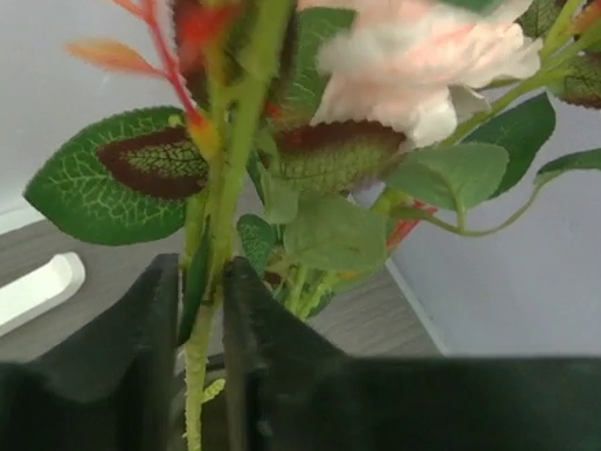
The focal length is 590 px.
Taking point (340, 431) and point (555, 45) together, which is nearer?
point (340, 431)

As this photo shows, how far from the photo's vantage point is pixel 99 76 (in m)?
0.435

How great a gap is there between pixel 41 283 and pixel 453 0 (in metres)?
0.440

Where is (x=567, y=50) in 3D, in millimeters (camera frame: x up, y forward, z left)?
(40, 142, -60)

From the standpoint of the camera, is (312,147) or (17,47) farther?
(17,47)

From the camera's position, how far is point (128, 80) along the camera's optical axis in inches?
17.85

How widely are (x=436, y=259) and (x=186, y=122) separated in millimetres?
406

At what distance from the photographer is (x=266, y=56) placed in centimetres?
10.6

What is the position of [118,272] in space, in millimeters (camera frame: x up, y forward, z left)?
(-40, 493, 156)

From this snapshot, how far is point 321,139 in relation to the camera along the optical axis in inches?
4.88

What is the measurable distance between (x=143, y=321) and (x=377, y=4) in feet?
0.236

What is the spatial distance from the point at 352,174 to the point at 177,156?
3.7 centimetres

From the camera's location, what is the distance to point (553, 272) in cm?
39.1

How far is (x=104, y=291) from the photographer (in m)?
0.483

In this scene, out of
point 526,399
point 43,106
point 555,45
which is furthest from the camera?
point 43,106

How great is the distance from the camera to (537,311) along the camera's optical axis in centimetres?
41.4

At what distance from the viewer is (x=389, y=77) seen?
11.8 centimetres

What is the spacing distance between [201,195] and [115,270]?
39.7cm

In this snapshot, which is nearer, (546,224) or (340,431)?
(340,431)

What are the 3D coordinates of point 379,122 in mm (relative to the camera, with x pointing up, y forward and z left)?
(21, 123, -16)

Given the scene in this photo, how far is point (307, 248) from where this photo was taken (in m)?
0.175

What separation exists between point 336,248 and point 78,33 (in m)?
0.309

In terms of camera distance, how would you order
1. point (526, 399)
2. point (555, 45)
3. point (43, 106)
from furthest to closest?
point (43, 106) → point (555, 45) → point (526, 399)
